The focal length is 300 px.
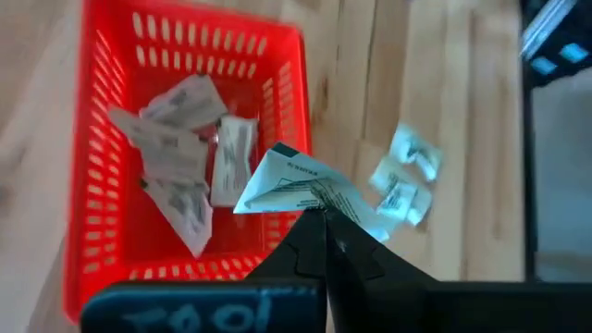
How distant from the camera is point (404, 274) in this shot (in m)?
0.06

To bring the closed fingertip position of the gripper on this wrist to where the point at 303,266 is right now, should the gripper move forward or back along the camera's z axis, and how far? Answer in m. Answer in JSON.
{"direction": "back", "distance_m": 0.046}

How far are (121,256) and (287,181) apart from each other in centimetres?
12.7

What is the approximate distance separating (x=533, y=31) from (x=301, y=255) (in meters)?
0.50

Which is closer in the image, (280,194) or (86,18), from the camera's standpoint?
(280,194)

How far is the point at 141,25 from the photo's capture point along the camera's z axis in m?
0.17

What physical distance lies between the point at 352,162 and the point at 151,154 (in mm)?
155

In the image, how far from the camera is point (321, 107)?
253 millimetres

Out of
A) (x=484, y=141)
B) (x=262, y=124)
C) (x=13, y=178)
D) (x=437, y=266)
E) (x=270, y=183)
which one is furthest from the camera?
(x=484, y=141)

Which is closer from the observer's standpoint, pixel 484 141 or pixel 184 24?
pixel 184 24

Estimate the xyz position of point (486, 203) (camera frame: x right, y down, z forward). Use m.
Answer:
(0.201, 0.036, 0.317)

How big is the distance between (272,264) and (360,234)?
0.03 meters

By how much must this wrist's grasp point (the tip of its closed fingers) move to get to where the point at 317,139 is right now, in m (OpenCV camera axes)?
(0.006, -0.044, 0.136)

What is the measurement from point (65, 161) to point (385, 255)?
18.8 centimetres

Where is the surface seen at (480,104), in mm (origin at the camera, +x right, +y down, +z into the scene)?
(212, -75, 346)

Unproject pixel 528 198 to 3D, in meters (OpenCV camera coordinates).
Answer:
(0.272, 0.034, 0.350)

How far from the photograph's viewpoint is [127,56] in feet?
0.59

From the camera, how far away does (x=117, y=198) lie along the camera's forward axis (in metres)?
0.17

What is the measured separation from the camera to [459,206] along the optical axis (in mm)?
299

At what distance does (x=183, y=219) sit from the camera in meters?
0.18

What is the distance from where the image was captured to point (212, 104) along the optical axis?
0.21 metres

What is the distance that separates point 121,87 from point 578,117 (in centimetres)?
58.2

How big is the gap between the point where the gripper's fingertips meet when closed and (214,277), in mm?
94

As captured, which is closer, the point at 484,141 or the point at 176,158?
the point at 176,158

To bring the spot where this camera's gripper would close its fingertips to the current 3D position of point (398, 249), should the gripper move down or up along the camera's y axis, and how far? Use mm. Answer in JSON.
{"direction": "down", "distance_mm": 50}

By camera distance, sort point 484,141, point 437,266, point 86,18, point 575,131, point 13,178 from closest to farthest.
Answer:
point 86,18
point 13,178
point 437,266
point 484,141
point 575,131

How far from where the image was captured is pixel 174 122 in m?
0.19
